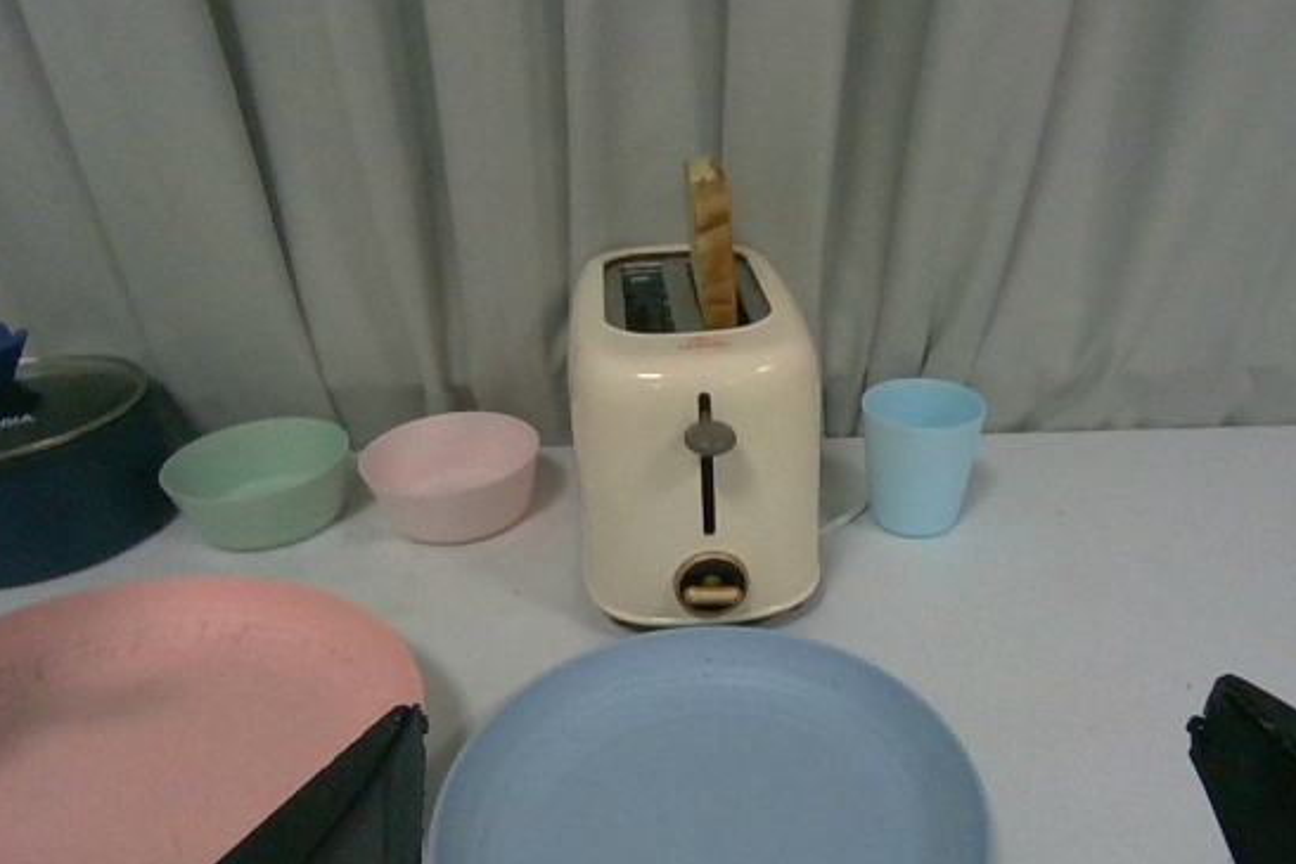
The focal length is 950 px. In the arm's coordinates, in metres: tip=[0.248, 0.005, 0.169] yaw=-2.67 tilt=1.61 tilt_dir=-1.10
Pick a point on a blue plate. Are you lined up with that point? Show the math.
Blue plate: at (711, 836)
Spot straight below the gripper: below the image
Offset right in the image ≈ -0.009 m
Offset up in the image ≈ 0.208 m
Image right, in the arm's axes = (cos(yaw), sin(yaw)) = (cos(-2.67), sin(-2.67)) = (-0.891, -0.454)
Image up, in the arm's axes = (-sin(yaw), cos(yaw)) = (0.454, -0.891)
Move = offset right · image right + offset up · image up = -0.009 · (-0.891, -0.454) + 0.208 · (0.454, -0.891) = (0.102, -0.181) m
Goal = tip + move = (0.248, 0.005) + (0.102, -0.181) = (0.350, -0.176) m
Distance to move = √(0.102² + (-0.181)²) = 0.208 m
Lined up (within 0.02 m)? 0.208 ≥ 0.02, so no
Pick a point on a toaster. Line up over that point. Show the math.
Toaster: at (697, 422)
Spot straight below the gripper: below the image
Offset right in the image ≈ -0.011 m
Offset up in the image ≈ 0.338 m
Image right, in the arm's axes = (cos(yaw), sin(yaw)) = (cos(-2.67), sin(-2.67)) = (-0.891, -0.454)
Image up, in the arm's axes = (-sin(yaw), cos(yaw)) = (0.454, -0.891)
Move = offset right · image right + offset up · image up = -0.011 · (-0.891, -0.454) + 0.338 · (0.454, -0.891) = (0.163, -0.296) m
Goal = tip + move = (0.248, 0.005) + (0.163, -0.296) = (0.411, -0.291) m
Distance to move = √(0.163² + (-0.296)²) = 0.338 m
Lined up already (within 0.02 m)? 0.338 ≥ 0.02, so no
